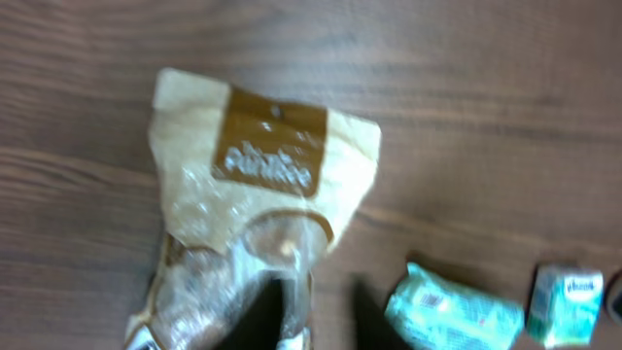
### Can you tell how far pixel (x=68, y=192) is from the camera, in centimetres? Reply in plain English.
Close to 20.7 centimetres.

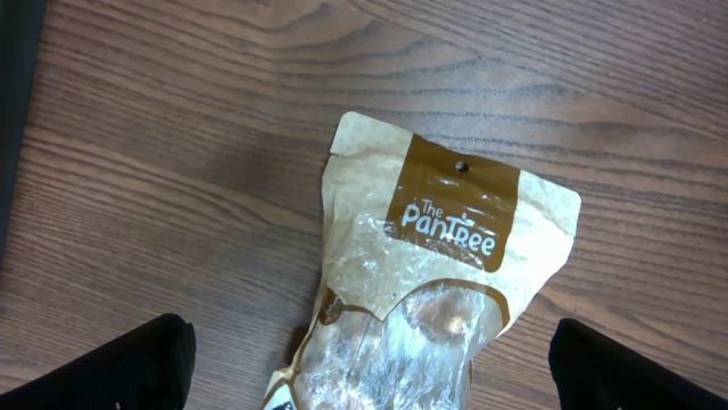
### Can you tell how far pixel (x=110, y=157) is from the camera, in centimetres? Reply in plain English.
Close to 22.9 centimetres.

